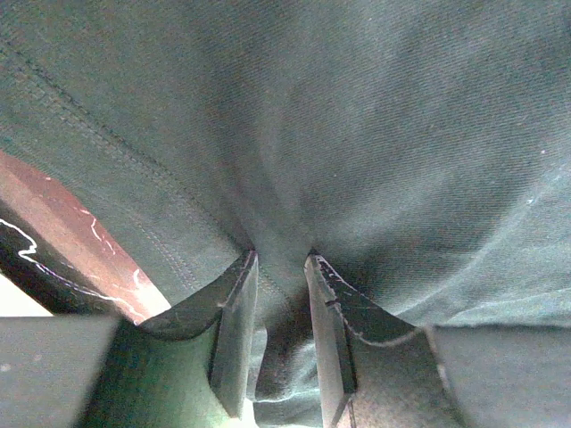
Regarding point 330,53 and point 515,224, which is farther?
point 515,224

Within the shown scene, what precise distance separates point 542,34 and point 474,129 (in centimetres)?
2.6

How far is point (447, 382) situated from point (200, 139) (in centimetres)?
10.5

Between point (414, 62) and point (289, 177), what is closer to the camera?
point (414, 62)

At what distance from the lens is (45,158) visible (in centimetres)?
12.9

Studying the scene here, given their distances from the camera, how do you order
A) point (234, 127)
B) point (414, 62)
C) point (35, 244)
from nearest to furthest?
1. point (414, 62)
2. point (234, 127)
3. point (35, 244)

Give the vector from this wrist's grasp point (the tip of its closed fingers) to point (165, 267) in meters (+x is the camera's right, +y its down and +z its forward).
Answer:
(-0.057, 0.005, 0.018)

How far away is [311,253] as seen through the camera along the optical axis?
143 millimetres

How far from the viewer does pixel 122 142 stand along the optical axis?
0.12m

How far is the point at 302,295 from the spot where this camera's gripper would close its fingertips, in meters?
0.03

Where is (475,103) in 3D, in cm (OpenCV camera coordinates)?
(5.2, -3.1, 9.5)

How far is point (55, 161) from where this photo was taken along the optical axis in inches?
5.09

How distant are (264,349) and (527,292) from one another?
0.13 m

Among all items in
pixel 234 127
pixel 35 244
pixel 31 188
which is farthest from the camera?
pixel 35 244

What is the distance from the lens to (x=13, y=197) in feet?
0.49

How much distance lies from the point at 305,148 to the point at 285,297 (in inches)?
3.24

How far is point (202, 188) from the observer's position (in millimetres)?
131

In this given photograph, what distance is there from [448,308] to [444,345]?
0.14 m

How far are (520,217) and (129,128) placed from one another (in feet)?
0.45

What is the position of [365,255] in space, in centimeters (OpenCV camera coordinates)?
(3.1, 1.5, 13.8)

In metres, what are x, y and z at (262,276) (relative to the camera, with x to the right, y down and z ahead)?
(-0.011, 0.027, 0.159)

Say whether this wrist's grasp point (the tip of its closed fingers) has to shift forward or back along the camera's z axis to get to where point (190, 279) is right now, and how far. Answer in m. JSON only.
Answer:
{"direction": "forward", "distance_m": 0.020}

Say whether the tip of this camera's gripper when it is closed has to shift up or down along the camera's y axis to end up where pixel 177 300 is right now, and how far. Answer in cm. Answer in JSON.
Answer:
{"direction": "down", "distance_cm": 2.6}

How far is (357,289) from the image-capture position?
15.1 cm

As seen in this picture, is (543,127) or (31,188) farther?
(31,188)

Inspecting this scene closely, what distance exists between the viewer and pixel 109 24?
0.10 m

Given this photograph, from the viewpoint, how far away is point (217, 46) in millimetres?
95
